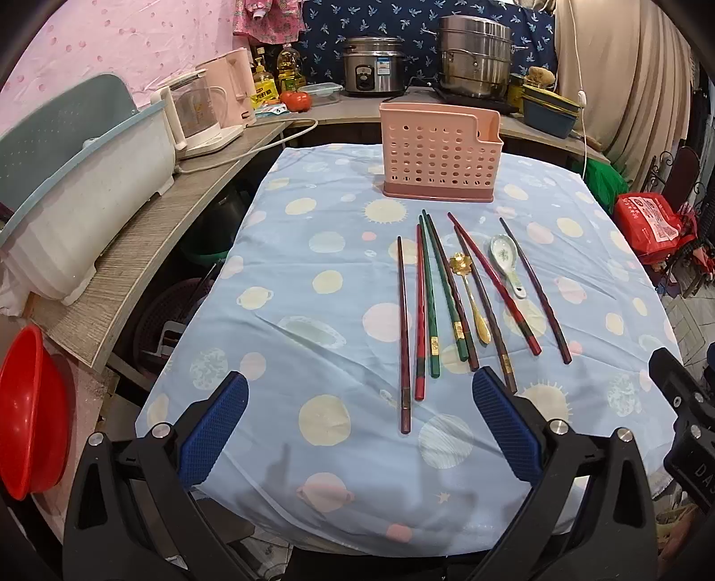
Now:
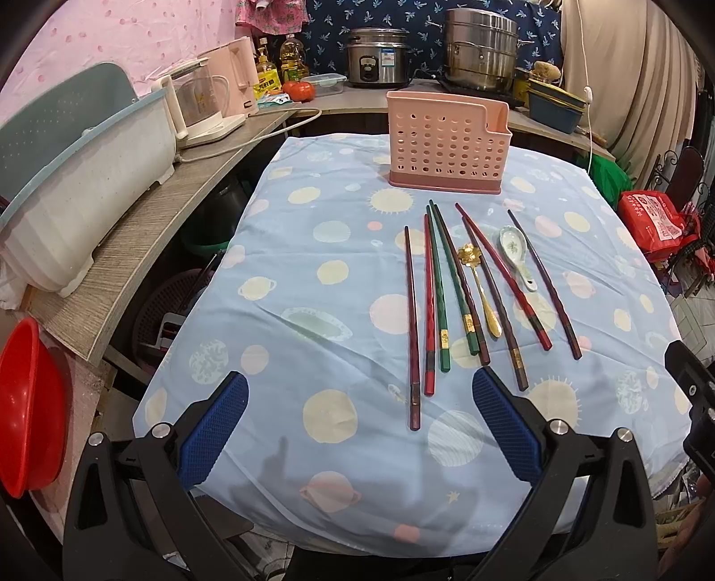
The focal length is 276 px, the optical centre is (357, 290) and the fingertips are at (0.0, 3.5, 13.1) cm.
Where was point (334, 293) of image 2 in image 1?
[328, 302]
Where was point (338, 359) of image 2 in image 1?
[332, 365]
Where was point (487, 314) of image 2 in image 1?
[477, 321]
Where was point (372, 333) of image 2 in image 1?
[365, 340]
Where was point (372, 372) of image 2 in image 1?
[365, 378]
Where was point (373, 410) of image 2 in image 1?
[366, 414]
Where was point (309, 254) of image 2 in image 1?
[305, 264]
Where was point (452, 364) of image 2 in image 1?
[442, 370]
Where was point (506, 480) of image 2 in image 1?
[497, 481]
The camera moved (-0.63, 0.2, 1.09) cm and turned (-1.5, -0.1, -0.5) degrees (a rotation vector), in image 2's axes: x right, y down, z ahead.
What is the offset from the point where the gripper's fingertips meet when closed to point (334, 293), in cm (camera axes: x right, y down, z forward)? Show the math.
Match in image 1: (328, 302)
Lens distortion: small
With the camera's turn undone = (328, 302) rotated by (1.5, 0.1, 0.5) degrees = (328, 295)
Disparity in x = 328 - 334 = -6 px, too small to triangulate
Estimated depth ≈ 28.4 cm
Right of the camera = (x - centre x) * depth / focal length = (334 - 357) * 28.4 / 276 = -2.4 cm
Down from the camera = (y - centre y) * depth / focal length = (293 - 290) * 28.4 / 276 = 0.3 cm
From the fingertips = (right, down, depth) - fingertips = (-2.4, 0.3, 28.4) - (0.0, 3.5, 13.1) = (-2.4, -3.2, 15.3) cm
Between the fingers? no
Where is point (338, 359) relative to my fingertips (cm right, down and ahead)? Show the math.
Match in image 1: (332, 365)
Lens distortion: small
With the camera's turn undone = (332, 365) rotated by (1.5, 0.1, 0.5) degrees = (332, 357)
Disparity in x = 332 - 338 = -6 px, too small to triangulate
Estimated depth ≈ 23.7 cm
Right of the camera ≈ -1.7 cm
Down from the camera ≈ 6.1 cm
From the fingertips = (right, down, depth) - fingertips = (-1.7, 6.1, 23.7) - (0.0, 3.5, 13.1) = (-1.7, 2.6, 10.6) cm
Between the fingers? no
